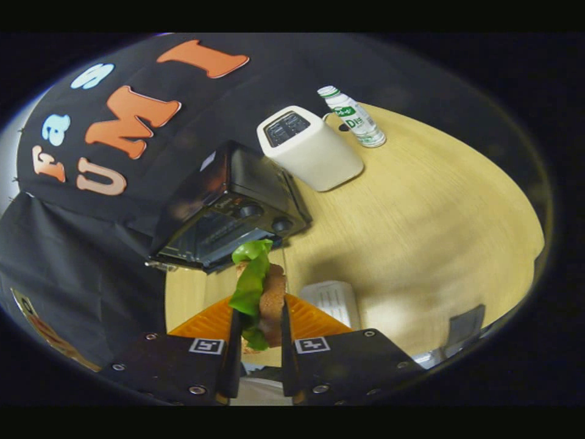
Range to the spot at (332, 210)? 14.5 in
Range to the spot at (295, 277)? 13.5 in
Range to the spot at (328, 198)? 15.3 in
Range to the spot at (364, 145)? 14.9 in
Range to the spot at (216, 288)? 18.7 in
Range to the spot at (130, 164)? 23.2 in
